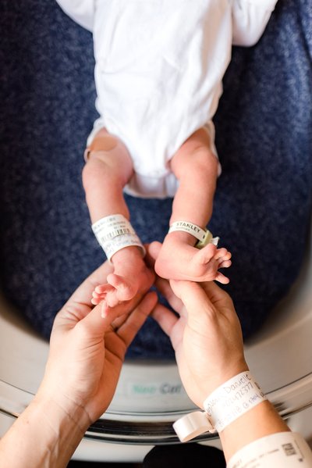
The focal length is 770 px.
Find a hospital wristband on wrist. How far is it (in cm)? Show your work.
Position in the image: (221, 407)
Opposite edges: (178, 436), (257, 384)
Size in the image = sqrt((257 - 178)^2 + (436 - 384)^2) = 95 px
Actual size ≈ 8.5 cm
Distance = focal length * actual size / size in the image = 770 * 8.5 / 95 = 68.9 cm
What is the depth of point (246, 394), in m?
0.687
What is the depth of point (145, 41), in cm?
85.9
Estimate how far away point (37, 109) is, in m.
0.985
